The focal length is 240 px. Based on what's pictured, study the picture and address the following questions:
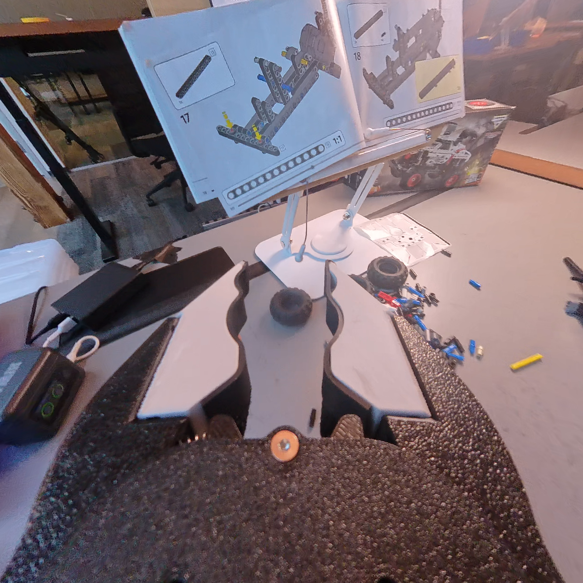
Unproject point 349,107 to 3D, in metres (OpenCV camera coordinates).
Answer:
(0.055, -0.175, 0.233)

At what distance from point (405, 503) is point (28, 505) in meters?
0.328

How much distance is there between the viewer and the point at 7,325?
0.349 metres

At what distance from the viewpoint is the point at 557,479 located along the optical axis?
0.199 meters

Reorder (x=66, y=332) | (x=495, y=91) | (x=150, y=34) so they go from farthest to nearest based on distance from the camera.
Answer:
1. (x=495, y=91)
2. (x=66, y=332)
3. (x=150, y=34)

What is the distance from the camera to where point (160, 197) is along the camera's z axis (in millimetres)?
2203

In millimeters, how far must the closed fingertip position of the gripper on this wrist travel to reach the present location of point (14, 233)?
2779

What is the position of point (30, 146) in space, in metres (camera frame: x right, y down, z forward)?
(-2.618, -1.453, 2.451)

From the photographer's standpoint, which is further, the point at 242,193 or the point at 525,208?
the point at 525,208

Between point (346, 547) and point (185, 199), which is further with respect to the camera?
point (185, 199)

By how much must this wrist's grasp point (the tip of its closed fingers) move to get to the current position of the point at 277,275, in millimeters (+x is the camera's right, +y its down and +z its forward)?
(-22, -11, 231)

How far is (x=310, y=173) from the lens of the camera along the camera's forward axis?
239mm

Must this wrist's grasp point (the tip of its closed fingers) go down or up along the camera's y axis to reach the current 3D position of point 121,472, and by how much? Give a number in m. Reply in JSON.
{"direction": "down", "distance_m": 0.052}

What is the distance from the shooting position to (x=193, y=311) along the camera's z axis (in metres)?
0.096

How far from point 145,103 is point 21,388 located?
7.153ft

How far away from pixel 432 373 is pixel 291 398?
20.9cm

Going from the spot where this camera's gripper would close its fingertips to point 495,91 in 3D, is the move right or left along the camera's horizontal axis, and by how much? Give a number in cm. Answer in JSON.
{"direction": "right", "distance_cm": 54.2}

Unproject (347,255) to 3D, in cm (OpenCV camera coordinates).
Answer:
(9.3, -5.9, 40.2)

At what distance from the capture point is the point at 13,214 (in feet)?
6.889

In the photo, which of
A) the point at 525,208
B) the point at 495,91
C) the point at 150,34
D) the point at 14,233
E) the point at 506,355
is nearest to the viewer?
the point at 150,34

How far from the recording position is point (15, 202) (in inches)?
88.96

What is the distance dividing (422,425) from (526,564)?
2.4 centimetres

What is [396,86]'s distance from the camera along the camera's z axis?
276mm

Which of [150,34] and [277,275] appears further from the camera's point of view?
[277,275]

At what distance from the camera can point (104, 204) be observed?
216.9 centimetres

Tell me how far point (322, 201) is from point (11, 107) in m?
1.680

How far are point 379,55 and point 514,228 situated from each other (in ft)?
1.235
